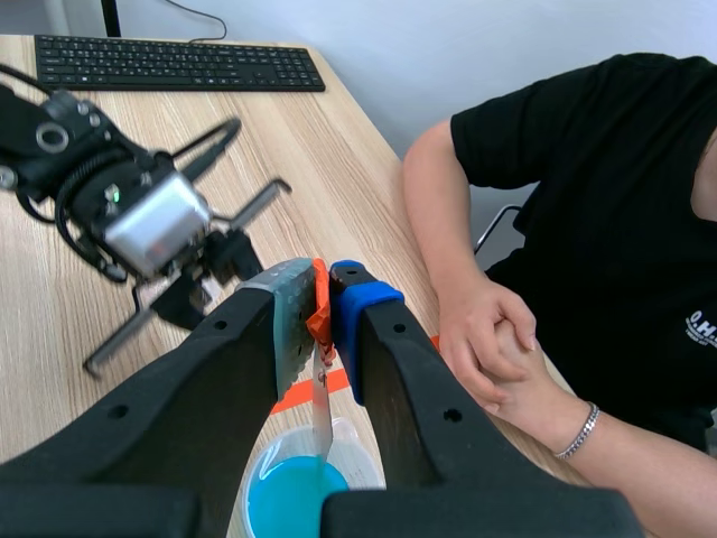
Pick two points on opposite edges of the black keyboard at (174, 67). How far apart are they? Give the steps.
True span ≈ 41.0 cm
Edge pixels: (36, 61), (318, 75)
Apparent span = √((318 − 36)² + (75 − 61)²) = 282 px
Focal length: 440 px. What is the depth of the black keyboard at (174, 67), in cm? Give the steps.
Distance = focal length × true span / apparent span = 440 × 41.0 / 282 = 64.0 cm
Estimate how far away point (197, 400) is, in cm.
7.2
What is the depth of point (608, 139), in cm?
50.8
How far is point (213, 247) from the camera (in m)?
0.267
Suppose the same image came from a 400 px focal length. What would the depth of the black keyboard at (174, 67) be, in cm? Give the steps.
Distance = focal length × true span / apparent span = 400 × 41.0 / 282 = 58.2 cm
